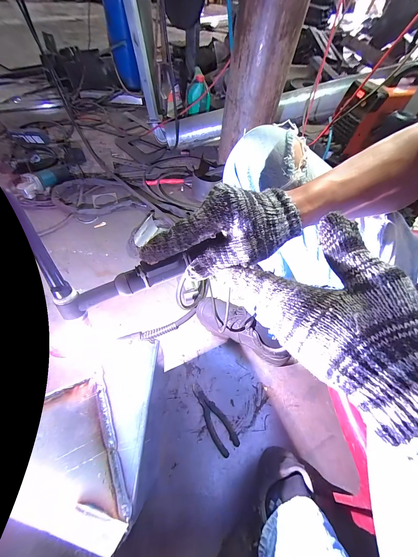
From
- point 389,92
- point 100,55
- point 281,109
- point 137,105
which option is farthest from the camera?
point 100,55

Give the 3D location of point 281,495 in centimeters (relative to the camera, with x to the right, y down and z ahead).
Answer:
(12.5, 37.4, 36.9)

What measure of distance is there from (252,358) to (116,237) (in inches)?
26.36

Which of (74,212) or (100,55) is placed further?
(100,55)

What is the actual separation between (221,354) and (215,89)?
1.539 metres

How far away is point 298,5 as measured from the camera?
24.28 inches

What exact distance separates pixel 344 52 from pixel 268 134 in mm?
2121

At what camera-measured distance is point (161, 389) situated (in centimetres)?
55.4

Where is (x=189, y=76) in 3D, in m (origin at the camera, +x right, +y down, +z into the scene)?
(-0.129, -1.317, 1.397)

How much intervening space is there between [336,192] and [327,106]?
3.787 feet

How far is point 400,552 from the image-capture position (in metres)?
0.192

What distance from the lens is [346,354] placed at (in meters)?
0.151

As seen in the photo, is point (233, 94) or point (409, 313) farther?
point (233, 94)

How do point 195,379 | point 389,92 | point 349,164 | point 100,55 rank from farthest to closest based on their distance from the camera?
point 100,55
point 389,92
point 195,379
point 349,164

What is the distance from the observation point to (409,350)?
13.5 cm

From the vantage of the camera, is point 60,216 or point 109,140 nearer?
point 60,216

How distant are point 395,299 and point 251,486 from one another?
56.1cm

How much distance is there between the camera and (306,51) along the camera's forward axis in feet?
5.078

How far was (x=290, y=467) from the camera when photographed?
0.416 m

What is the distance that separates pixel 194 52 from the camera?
1.372m

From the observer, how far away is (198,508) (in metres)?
0.450

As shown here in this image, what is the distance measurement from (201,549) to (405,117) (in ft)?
4.321

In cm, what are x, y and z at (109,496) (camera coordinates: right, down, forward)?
(-9.1, 20.1, 19.8)
